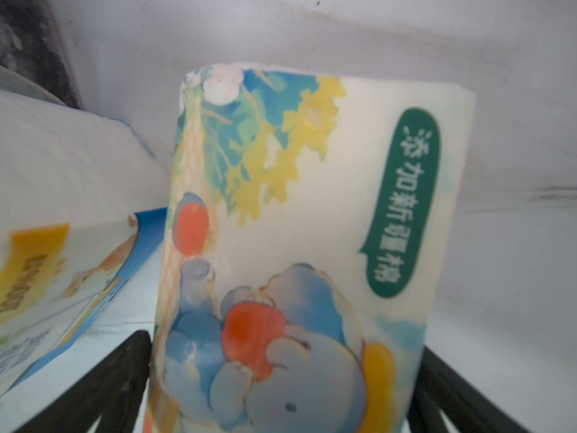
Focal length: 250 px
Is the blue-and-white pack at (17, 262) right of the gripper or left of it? left
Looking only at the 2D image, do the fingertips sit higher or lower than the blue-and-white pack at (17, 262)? lower
